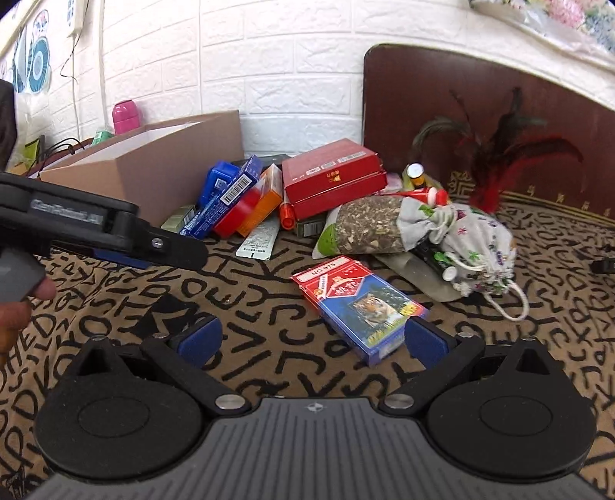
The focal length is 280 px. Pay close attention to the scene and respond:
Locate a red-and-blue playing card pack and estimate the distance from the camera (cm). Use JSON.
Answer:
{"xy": [361, 307], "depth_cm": 21.8}

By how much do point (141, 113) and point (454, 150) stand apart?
67.9 centimetres

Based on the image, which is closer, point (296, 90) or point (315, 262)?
point (315, 262)

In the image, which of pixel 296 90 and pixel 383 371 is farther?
pixel 296 90

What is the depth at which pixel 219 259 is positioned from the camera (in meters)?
0.299

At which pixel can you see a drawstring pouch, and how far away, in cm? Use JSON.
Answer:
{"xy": [472, 239], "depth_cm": 23.0}

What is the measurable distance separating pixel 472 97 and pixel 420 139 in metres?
0.133

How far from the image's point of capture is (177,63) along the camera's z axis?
0.461 metres

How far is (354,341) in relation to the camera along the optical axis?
0.630ft

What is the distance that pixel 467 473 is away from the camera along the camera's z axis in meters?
0.034

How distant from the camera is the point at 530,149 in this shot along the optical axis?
0.260 m

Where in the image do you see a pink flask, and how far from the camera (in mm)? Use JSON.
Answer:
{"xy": [126, 115], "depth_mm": 490}

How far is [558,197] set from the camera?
0.400 metres

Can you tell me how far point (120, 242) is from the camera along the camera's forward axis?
4.32 inches

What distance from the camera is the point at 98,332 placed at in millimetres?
200

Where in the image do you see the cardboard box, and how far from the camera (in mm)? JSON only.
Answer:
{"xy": [153, 169], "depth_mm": 306}

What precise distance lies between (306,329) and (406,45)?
443 mm

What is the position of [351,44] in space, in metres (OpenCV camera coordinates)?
(0.059, -0.345, 0.394)

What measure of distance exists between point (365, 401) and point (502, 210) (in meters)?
0.458

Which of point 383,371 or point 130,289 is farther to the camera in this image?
point 130,289

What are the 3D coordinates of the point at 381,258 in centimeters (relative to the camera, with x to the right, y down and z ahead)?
(6.5, 0.9, 28.3)
